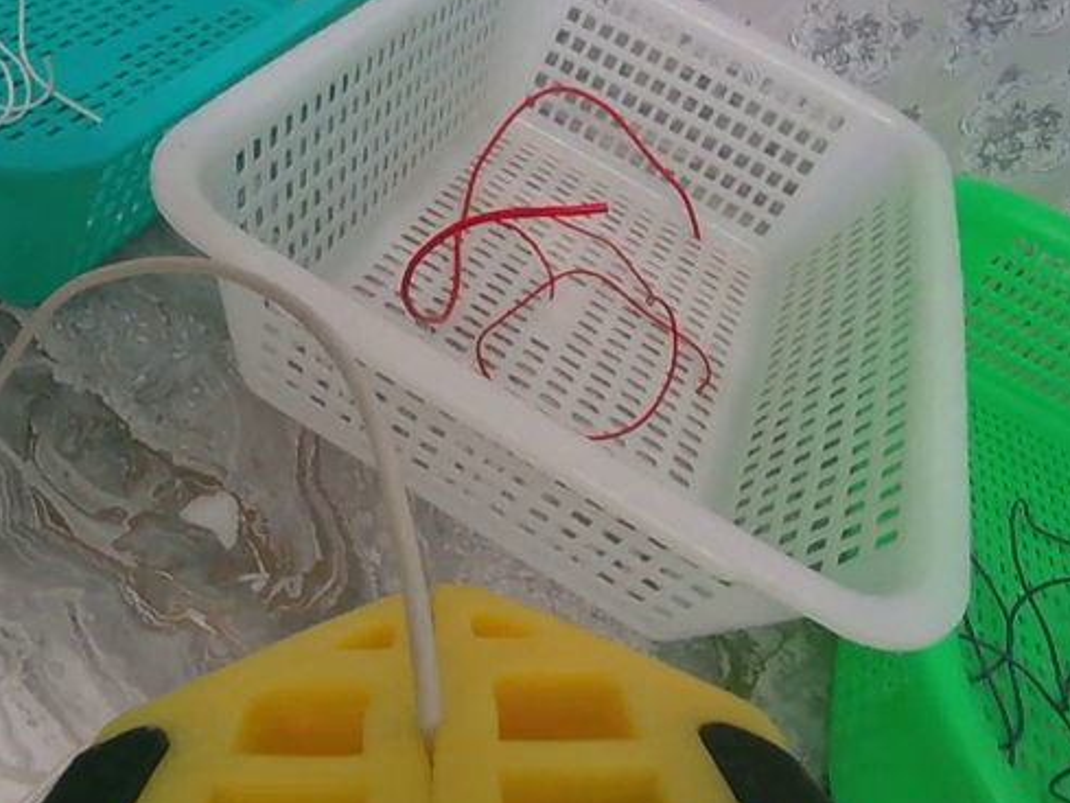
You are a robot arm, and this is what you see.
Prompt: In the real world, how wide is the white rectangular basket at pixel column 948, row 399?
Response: Approximately 10.4 inches.

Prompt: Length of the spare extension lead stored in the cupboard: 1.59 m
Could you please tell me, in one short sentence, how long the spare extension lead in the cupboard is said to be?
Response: The spare extension lead is 1.59 m long.

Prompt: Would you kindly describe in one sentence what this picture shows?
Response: A yellow gripper holds a pale wire in front of a white plastic basket containing red wires, with a teal basket holding white wires on the left and a green basket holding dark wires on the right.

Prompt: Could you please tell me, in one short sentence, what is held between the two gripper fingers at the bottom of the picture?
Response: It is a pale, greyish-white wire or cable.

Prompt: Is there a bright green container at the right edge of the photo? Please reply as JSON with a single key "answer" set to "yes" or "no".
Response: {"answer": "yes"}

